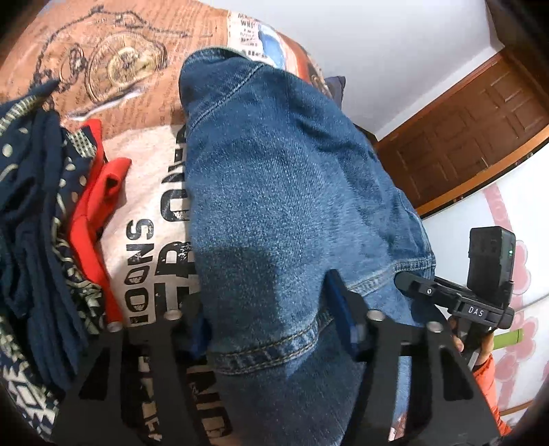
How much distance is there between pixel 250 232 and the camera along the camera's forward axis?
9.2cm

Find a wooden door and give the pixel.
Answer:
[474,137]

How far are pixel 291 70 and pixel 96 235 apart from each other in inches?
14.45

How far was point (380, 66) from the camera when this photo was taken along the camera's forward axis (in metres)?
1.075

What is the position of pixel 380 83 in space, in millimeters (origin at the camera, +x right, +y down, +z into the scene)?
(822, -1073, 1240)

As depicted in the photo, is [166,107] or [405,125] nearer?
[166,107]

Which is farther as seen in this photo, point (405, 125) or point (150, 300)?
point (405, 125)

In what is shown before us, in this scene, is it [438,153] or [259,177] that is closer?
[259,177]

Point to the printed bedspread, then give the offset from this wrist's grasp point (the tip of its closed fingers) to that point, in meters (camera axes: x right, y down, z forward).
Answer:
(148, 206), offset (-0.098, -0.046, 0.012)

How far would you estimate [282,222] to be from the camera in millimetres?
95

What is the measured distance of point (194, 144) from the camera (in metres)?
0.117

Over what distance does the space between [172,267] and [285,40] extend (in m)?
0.495

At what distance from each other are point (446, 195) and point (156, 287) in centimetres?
125.2

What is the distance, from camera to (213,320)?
81 millimetres

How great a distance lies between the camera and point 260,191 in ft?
0.322

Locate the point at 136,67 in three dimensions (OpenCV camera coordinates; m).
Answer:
(-0.192, -0.213, 0.183)

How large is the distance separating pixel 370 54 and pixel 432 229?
120.1cm

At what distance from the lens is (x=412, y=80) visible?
117.1cm

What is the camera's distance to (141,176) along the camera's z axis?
0.151 m
